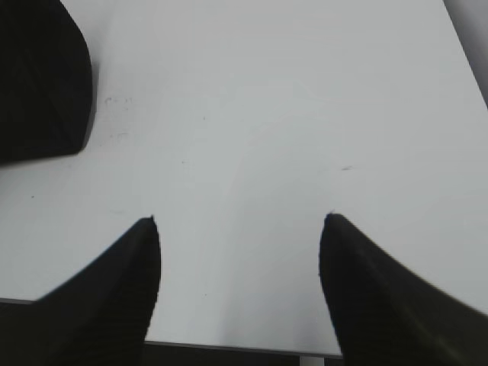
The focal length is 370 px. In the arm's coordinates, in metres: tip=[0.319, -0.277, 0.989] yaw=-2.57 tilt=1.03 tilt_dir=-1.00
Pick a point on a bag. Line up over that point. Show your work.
Bag: pixel (38, 76)
Spot straight below the gripper: (241, 353)
Error right in the picture ≈ -0.173 m
Error up in the picture ≈ 0.209 m
Picture right, in the arm's axes = (cos(yaw), sin(yaw)) = (cos(-2.57), sin(-2.57)) = (-0.841, -0.541)
Picture up, in the arm's axes = (-sin(yaw), cos(yaw)) = (0.541, -0.841)
Move = error right · picture right + error up · picture up = -0.173 · (-0.841, -0.541) + 0.209 · (0.541, -0.841) = (0.259, -0.082) m
New position = tip + move = (0.319, -0.277) + (0.259, -0.082) = (0.578, -0.359) m
Length of the move = √(0.259² + (-0.082)²) = 0.272 m
Lined up before the move (within 0.02 m)? 0.272 ≥ 0.02, so no
